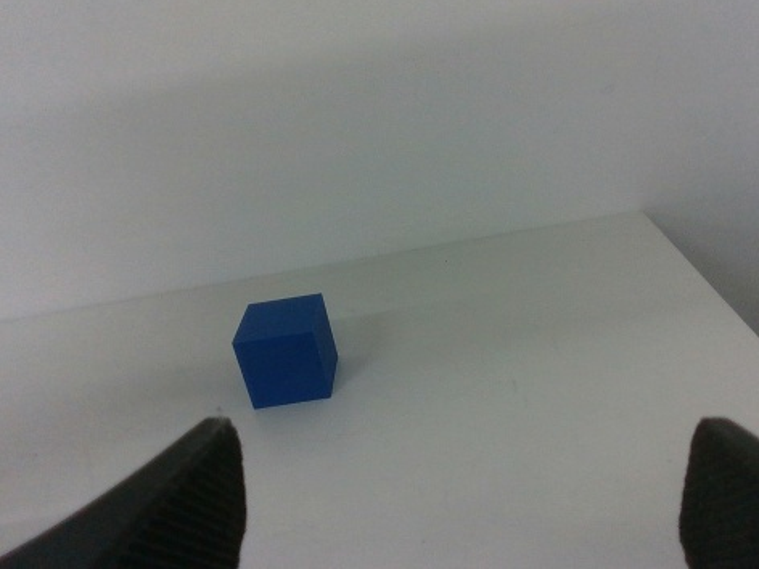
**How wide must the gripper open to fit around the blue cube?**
0.063 m

